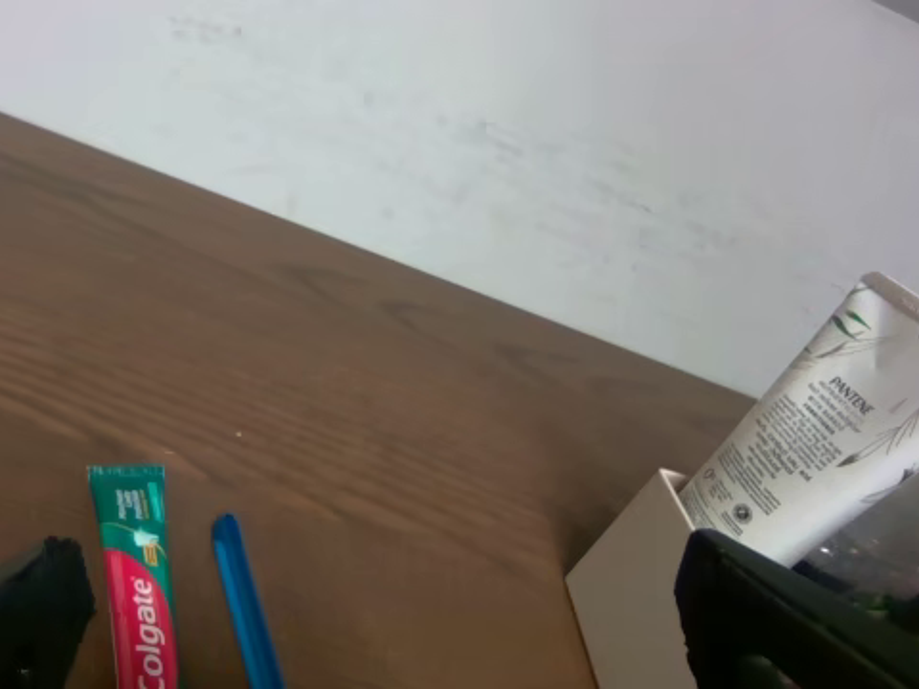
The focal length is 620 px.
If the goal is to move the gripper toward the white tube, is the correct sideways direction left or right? right
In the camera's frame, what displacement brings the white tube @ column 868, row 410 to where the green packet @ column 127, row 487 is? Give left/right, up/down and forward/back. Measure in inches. left 11.6 inches, then down 1.5 inches, then forward 1.7 inches
